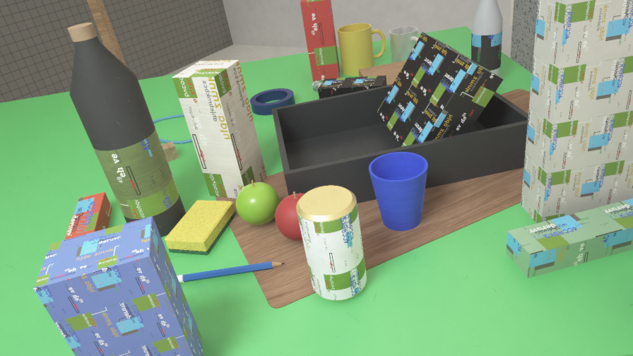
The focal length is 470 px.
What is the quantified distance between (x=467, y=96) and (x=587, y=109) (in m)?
0.186

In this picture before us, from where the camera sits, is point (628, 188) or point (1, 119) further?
point (1, 119)

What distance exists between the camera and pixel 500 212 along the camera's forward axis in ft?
2.094

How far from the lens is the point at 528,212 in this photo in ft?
2.046

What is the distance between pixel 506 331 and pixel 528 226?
0.138m

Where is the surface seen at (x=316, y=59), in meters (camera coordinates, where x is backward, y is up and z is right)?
(-1.187, 0.300, -0.001)

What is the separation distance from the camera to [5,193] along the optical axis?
3.044 ft

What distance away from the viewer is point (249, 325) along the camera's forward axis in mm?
534

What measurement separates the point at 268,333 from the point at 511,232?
30.4 cm

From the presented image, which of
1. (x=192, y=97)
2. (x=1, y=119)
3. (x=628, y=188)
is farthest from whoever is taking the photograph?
(x=1, y=119)

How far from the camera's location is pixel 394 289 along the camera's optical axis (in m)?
0.547

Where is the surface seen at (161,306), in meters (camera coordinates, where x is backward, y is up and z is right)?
(-0.418, -0.115, -0.139)

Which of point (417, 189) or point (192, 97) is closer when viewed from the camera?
point (417, 189)

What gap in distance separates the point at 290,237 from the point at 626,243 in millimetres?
402

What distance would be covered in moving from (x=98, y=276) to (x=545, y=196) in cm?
50.0

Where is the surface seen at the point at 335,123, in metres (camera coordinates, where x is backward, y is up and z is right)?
(-0.913, 0.105, 0.038)

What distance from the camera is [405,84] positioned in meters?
0.822

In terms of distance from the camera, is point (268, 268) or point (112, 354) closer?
point (112, 354)

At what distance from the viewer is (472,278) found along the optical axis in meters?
0.543

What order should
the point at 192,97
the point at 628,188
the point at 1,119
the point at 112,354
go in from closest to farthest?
the point at 112,354
the point at 628,188
the point at 192,97
the point at 1,119

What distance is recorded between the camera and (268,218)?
677mm

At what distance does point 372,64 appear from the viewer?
47.54 inches
